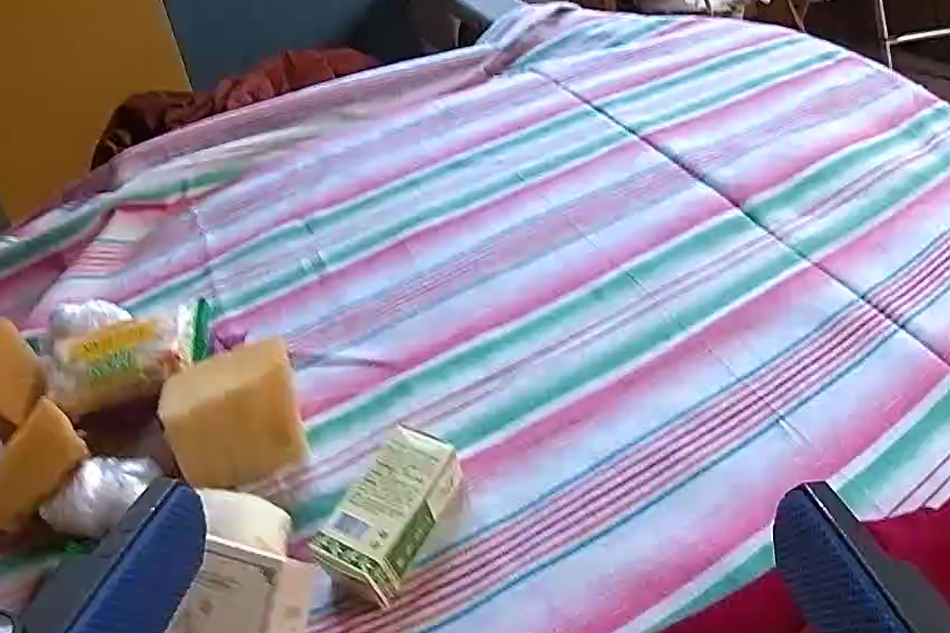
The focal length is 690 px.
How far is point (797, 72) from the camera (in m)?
0.563
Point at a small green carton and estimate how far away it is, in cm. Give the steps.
Pixel: (383, 521)
Edge pixels: (352, 486), (427, 536)
Size in pixels = sqrt((427 - 352)**2 + (536 - 486)**2) = 90 px
Real size ~ 3.7 cm
Distance from the camera = focal length * real size / size in pixels = 690 * 3.7 / 90 = 28.4 cm
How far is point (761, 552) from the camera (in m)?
0.252
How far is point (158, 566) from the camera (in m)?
0.093
